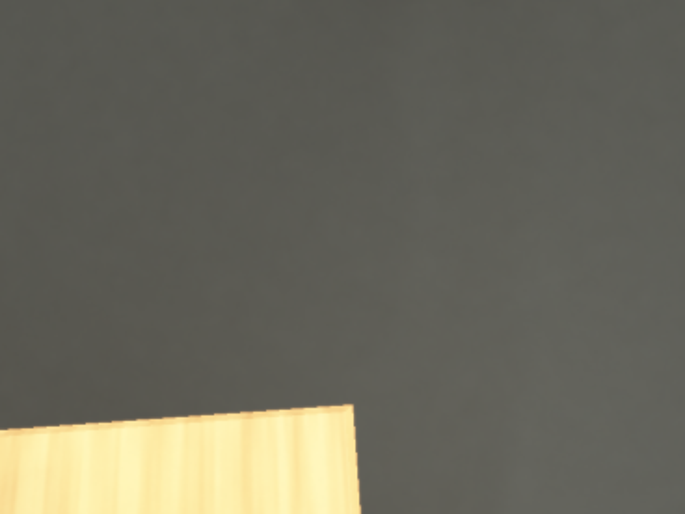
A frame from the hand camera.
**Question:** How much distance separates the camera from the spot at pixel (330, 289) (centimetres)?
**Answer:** 90.3

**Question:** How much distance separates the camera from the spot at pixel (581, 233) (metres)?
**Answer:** 0.932

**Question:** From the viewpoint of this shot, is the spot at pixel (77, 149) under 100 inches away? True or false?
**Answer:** true

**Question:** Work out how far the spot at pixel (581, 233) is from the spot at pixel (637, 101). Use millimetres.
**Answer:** 291

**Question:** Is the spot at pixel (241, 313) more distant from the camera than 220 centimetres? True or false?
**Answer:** false

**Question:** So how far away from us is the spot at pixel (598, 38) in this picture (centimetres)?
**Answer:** 109.6

